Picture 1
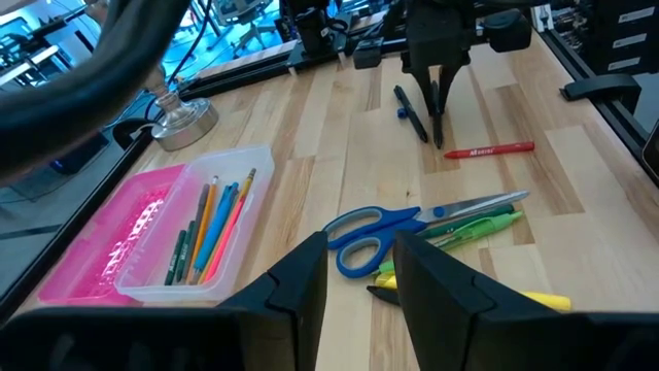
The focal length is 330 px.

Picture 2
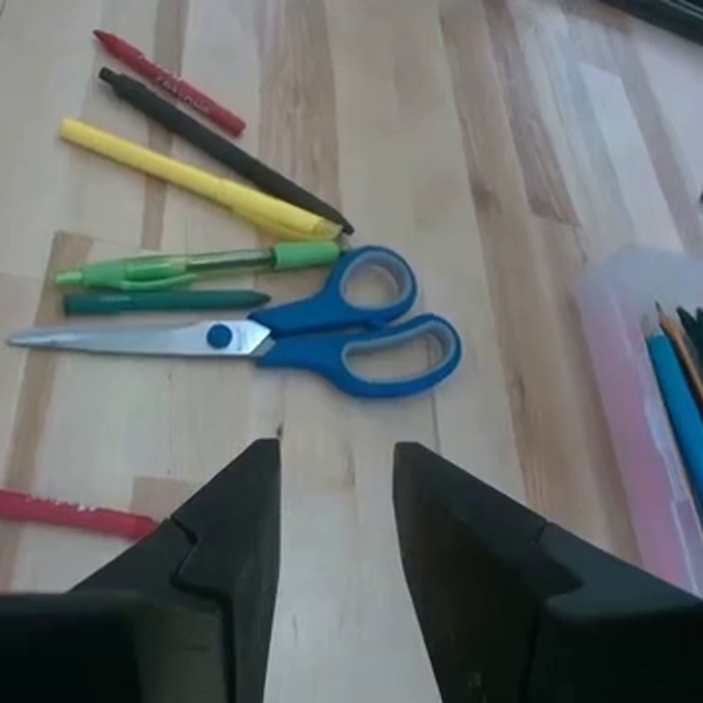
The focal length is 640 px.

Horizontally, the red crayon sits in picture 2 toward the left.
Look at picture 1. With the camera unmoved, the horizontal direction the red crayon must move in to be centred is left.
